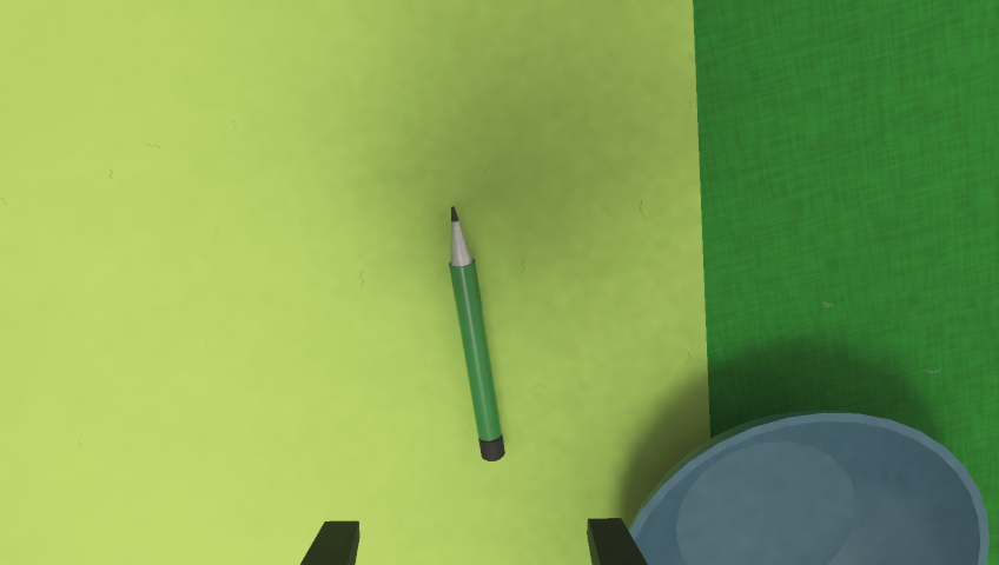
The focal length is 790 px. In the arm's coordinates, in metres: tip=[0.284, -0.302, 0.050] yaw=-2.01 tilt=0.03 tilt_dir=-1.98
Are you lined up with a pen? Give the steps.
Pen: pixel (475, 344)
Going straight down, the gripper lands at: (465, 340)
Gap right in the picture ≈ 0.003 m
Gap up in the picture ≈ -0.001 m
Picture right, in the arm's axes = (cos(yaw), sin(yaw)) = (cos(-2.01), sin(-2.01)) = (-0.425, -0.905)
Picture up, in the arm's axes = (-sin(yaw), cos(yaw)) = (0.905, -0.425)
Move = gap right · picture right + gap up · picture up = 0.003 · (-0.425, -0.905) + (-0.001) · (0.905, -0.425) = (-0.002, -0.002) m
New position = tip + move = (0.284, -0.302) + (-0.002, -0.002) = (0.282, -0.304) m
Length of the move = √((-0.002)² + (-0.002)²) = 0.003 m
Lined up (within 0.02 m)? 0.003 < 0.02, so yes
